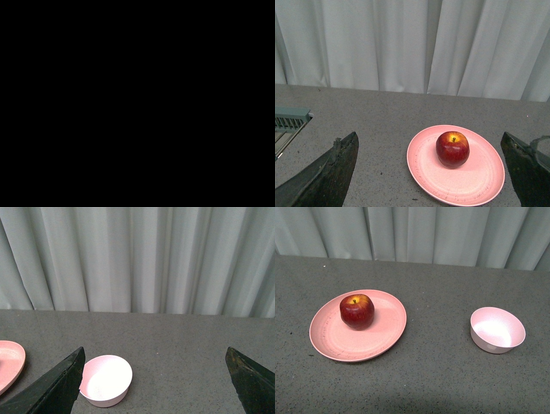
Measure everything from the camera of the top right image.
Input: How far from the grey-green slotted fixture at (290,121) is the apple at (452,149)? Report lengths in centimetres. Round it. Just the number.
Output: 54
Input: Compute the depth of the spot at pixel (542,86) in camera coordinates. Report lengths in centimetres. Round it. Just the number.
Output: 69
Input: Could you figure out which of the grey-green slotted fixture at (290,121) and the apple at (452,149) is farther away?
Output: grey-green slotted fixture
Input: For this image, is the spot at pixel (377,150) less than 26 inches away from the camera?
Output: yep
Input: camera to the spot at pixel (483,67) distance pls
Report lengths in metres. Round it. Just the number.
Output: 0.64
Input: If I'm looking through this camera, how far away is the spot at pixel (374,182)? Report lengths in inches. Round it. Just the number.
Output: 15
